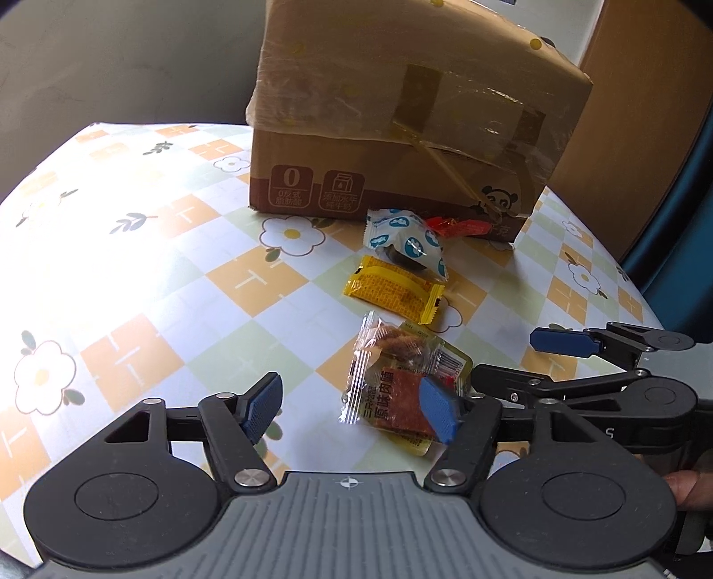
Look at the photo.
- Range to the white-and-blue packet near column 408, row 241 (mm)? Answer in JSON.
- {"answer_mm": 245}
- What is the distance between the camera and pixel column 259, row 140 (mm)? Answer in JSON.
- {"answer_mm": 228}
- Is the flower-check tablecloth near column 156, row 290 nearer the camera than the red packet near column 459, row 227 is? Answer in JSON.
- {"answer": true}
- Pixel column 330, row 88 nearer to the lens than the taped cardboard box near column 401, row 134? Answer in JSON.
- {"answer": true}
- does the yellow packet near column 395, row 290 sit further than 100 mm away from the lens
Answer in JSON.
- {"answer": true}
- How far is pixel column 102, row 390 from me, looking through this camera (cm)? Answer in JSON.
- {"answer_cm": 14.5}
